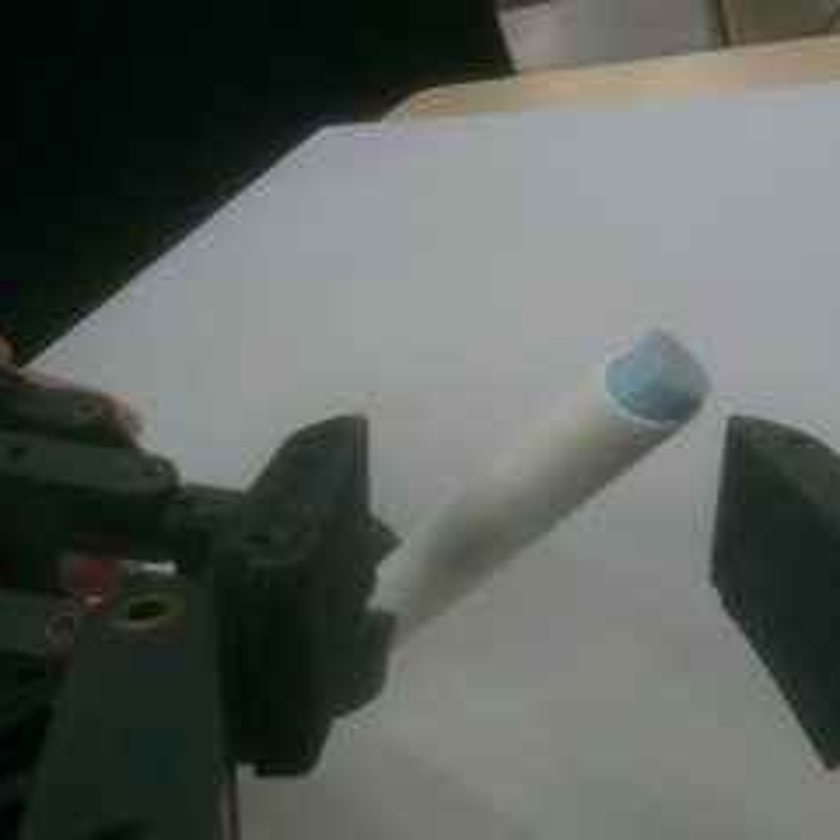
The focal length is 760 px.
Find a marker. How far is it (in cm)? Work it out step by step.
Position in the image: (561, 467)
Edge pixels: (504, 450), (558, 519)
Apparent span = √((558 - 504)² + (519 - 450)²) = 88 px
Actual span ≈ 1.2 cm
Depth = focal length × actual span / apparent span = 760 × 1.2 / 88 = 10.4 cm
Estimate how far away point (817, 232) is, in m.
0.260
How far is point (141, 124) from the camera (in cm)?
95.6
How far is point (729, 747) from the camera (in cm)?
15.3
